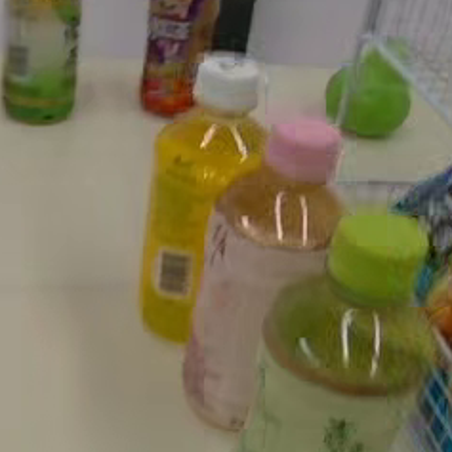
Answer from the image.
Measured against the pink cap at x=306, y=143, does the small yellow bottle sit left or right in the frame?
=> left
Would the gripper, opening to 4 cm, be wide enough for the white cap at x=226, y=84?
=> Yep.
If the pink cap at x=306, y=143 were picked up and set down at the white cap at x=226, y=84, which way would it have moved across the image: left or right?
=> left
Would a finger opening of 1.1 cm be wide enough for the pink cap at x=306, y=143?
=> Nope.
